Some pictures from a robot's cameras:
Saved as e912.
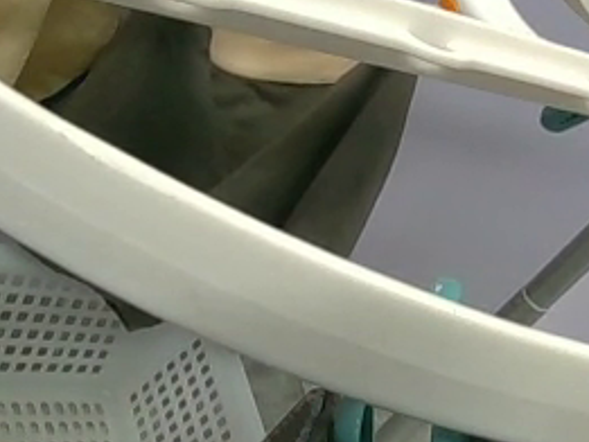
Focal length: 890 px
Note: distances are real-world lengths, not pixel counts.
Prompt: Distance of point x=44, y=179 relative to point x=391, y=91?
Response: Approx. 38.2 centimeters.

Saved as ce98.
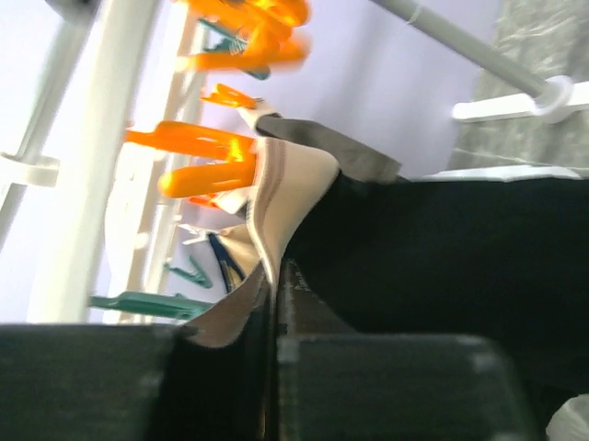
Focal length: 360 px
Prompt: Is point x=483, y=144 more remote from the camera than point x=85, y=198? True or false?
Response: True.

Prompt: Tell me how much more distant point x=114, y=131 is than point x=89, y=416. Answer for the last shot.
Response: Approx. 9.6 centimeters.

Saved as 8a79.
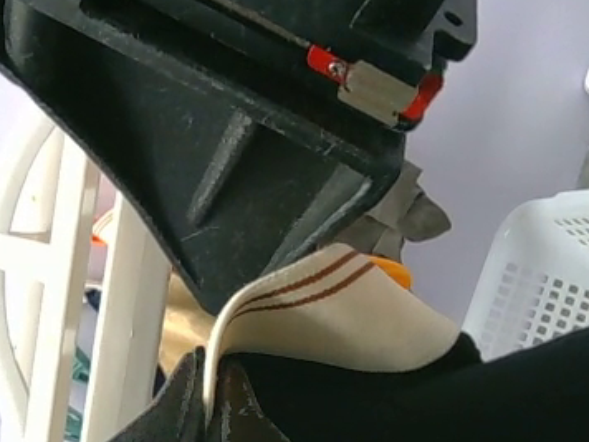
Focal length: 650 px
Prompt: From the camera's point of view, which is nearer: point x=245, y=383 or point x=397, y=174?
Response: Point x=397, y=174.

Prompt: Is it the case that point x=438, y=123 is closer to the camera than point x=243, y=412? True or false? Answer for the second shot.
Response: False.

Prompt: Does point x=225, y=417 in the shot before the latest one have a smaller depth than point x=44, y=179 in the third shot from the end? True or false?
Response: True.

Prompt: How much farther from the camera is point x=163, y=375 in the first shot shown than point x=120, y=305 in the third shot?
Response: 47.4 centimeters.

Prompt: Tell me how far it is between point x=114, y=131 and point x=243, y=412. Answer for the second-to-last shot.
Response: Approx. 10.4 centimeters.

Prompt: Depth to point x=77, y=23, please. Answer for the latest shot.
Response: Approx. 9.1 centimeters.

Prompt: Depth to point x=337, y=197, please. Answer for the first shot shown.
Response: Approx. 49.8 centimeters.

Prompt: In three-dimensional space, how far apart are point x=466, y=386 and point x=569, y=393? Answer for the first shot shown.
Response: Approx. 1.3 centimeters.

